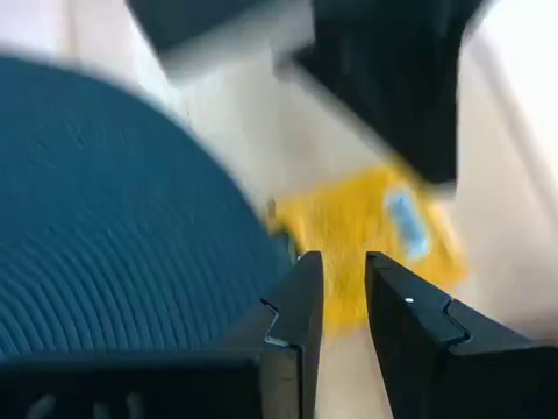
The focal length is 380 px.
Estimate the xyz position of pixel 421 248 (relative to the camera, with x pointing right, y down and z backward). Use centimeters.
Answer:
(6.4, 1.7, -16.4)

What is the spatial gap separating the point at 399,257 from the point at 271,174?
0.232 feet

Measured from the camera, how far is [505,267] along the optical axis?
158 mm

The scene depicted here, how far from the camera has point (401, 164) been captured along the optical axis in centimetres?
12.7

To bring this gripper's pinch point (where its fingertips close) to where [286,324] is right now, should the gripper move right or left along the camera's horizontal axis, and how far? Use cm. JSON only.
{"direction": "left", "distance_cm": 1.9}

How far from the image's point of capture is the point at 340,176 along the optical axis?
17.7 centimetres

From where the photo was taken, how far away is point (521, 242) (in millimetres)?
160

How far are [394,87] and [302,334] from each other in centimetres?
7.8

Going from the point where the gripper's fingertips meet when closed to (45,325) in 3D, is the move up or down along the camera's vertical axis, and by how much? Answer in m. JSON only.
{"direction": "down", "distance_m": 0.033}

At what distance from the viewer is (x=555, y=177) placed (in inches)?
6.48

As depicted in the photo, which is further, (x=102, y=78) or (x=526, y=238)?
(x=102, y=78)

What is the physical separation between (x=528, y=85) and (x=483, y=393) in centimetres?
18.4

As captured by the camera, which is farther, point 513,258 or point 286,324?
point 513,258

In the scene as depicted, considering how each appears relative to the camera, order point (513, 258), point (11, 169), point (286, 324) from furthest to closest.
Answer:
1. point (11, 169)
2. point (513, 258)
3. point (286, 324)

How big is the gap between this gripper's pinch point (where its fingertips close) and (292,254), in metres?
0.06

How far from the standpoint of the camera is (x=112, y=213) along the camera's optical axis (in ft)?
0.60

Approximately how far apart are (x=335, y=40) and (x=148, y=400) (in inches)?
3.73

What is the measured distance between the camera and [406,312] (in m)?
0.07

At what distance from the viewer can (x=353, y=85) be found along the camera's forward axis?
0.358 ft

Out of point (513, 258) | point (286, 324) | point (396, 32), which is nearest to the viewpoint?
point (286, 324)

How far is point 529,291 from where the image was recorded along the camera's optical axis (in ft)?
0.51

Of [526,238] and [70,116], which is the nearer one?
[526,238]

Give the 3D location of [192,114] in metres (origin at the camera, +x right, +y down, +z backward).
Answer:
(-0.043, -0.047, -0.193)

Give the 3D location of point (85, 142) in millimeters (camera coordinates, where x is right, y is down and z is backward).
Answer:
(-94, -33, -193)

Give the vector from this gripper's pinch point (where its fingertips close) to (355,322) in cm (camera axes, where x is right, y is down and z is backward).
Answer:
(1.2, 3.1, -5.3)

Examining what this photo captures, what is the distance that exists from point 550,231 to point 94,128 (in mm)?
222

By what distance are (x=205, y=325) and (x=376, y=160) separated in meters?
0.11
